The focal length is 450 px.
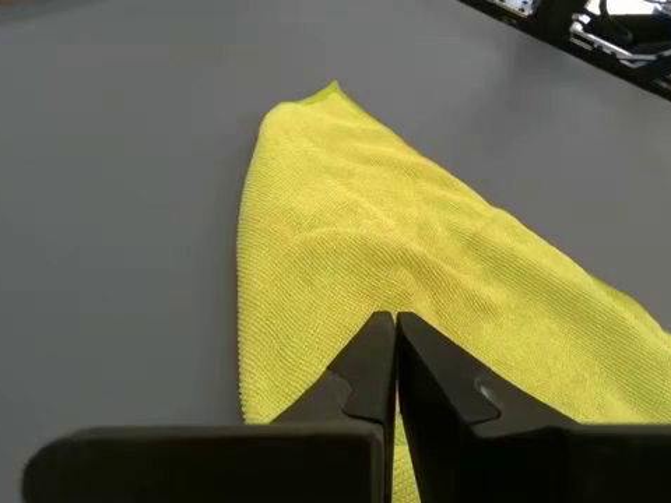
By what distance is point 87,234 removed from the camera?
0.650ft

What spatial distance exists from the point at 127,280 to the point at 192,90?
0.157 m

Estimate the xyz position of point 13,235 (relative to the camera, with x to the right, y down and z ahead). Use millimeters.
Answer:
(-132, -7, 188)

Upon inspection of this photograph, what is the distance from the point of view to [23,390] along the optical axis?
0.150m

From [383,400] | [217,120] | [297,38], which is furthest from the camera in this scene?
[297,38]

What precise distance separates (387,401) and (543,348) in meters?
0.193

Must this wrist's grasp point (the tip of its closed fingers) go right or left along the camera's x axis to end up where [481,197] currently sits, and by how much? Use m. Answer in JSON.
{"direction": "right", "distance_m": 0.085}

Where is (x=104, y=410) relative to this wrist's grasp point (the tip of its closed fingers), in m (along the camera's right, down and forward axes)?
(-0.091, 0.033, 0.044)

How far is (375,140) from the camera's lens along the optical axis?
0.309 metres

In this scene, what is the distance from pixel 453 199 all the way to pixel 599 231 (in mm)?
123

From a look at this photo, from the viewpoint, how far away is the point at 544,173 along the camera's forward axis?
0.353 metres

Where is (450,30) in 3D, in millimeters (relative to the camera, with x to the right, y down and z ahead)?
(135, -259, 524)

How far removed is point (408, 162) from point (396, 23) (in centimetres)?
26.8

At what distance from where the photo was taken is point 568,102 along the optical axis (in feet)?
1.565

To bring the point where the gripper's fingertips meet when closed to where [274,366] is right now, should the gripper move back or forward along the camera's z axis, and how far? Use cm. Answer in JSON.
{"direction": "forward", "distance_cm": 7.1}

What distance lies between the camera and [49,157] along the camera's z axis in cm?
22.2

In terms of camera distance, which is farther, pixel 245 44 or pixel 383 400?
pixel 245 44

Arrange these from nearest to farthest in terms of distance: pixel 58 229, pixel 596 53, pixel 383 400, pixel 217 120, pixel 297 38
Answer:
pixel 383 400
pixel 58 229
pixel 217 120
pixel 297 38
pixel 596 53

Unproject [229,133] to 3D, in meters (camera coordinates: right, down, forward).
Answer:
(-0.063, -0.071, 0.273)

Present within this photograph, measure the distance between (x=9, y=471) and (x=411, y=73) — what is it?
391 millimetres

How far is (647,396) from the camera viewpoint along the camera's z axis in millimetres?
224

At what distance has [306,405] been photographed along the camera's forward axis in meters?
0.063

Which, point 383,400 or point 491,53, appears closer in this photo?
point 383,400

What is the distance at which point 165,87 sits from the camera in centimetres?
28.7

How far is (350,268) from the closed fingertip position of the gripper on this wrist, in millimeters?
108

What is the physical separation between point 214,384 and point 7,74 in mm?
217
